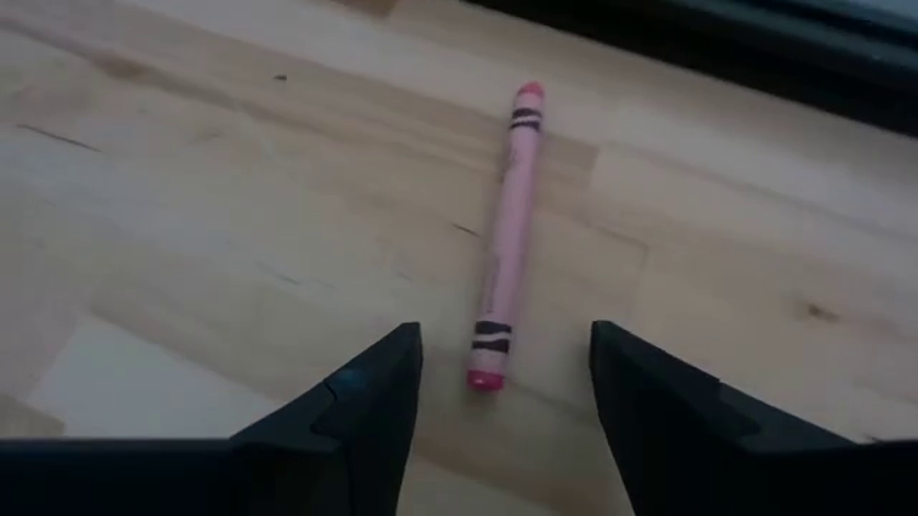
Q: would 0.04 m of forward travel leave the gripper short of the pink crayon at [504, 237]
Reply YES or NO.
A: NO
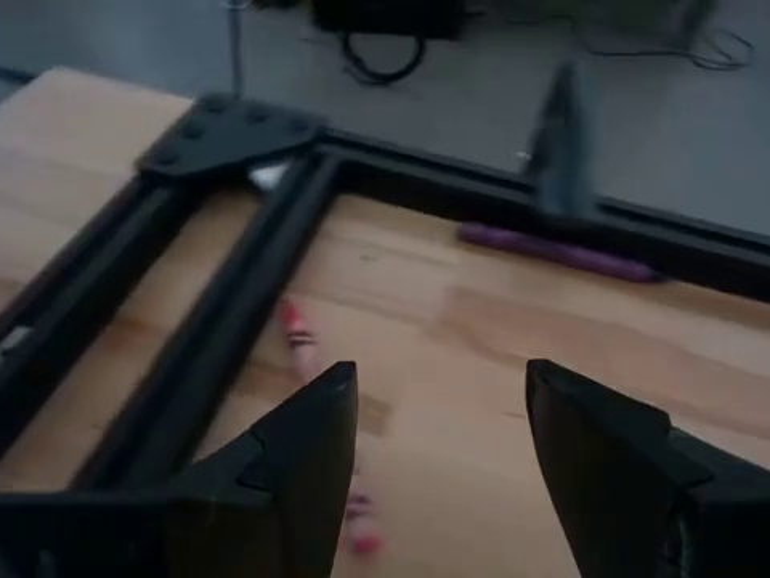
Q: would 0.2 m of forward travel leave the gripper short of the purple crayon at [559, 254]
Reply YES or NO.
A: NO
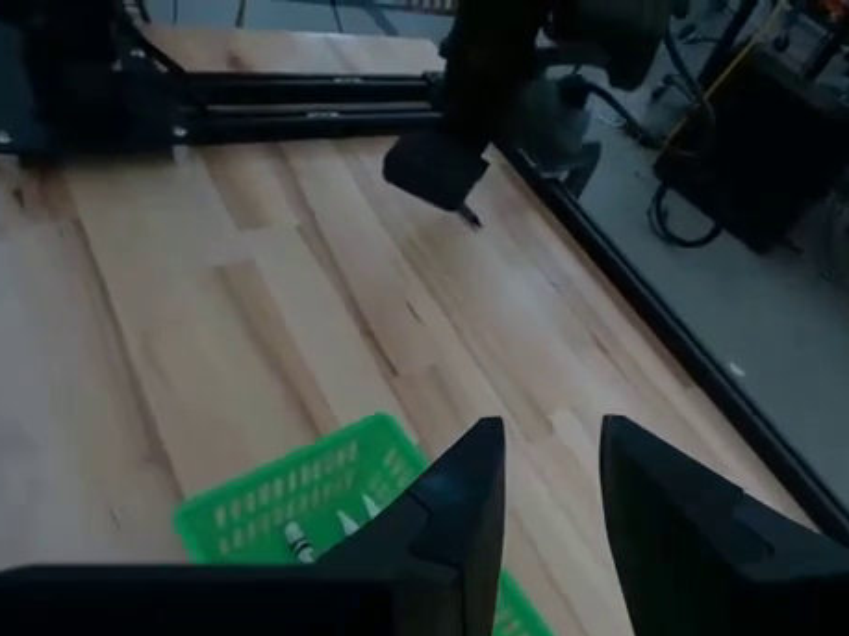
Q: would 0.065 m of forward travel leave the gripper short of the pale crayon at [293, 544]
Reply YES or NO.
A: YES
